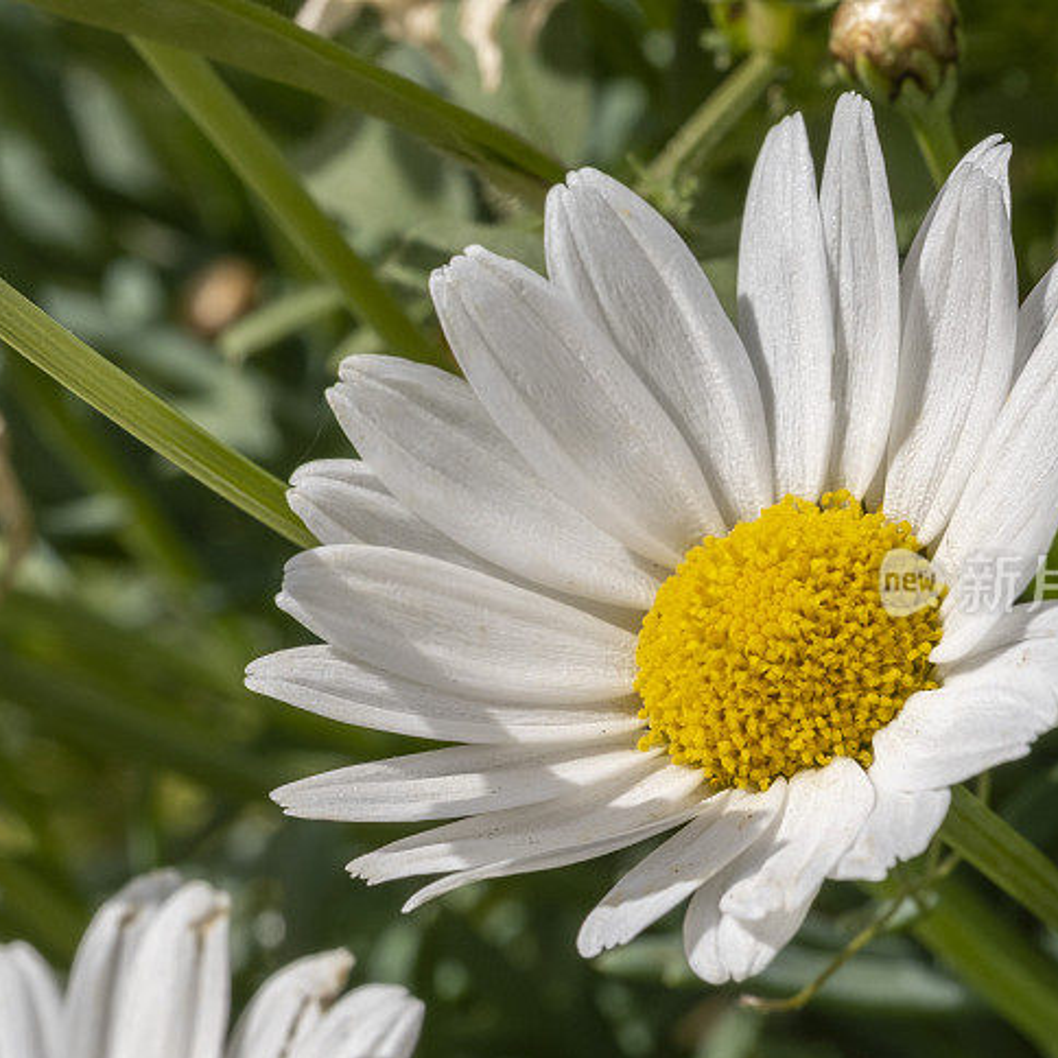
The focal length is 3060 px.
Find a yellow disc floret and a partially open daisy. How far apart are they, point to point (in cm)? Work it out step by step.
Yellow disc floret: at (783, 643), depth ~ 13.6 cm
Partially open daisy: at (713, 543), depth ~ 14.2 cm
Gap in the image plane ~ 0.5 cm
Depth gap = 14.2 - 13.6 = 0.6 cm
Distance = sqrt(gap in the image plane**2 + depth gap**2) = sqrt(0.5**2 + 0.6**2) = 0.8 cm
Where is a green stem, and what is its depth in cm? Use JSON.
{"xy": [106, 383], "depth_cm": 13.0}
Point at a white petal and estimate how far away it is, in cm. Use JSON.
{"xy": [862, 296], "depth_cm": 13.7}
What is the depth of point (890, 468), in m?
0.139
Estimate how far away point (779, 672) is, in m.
0.136
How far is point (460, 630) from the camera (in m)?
0.139
